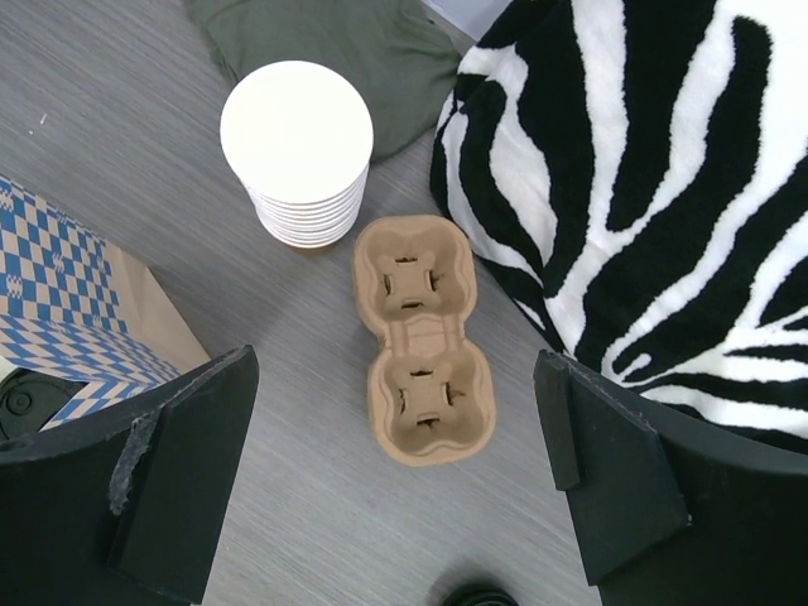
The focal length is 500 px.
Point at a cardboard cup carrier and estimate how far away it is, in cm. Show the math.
Position in the image: (431, 390)
Edge pixels: (409, 216), (438, 462)
Apparent size = √((438 - 409)² + (462 - 216)²) = 248 px
Actual size ≈ 21.1 cm
Distance = focal length · actual size / apparent size = 500 · 21.1 / 248 = 42.5 cm
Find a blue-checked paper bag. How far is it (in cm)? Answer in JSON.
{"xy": [89, 316], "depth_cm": 32.1}
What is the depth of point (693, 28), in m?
0.311
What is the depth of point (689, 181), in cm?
34.1
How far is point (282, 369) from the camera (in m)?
0.483
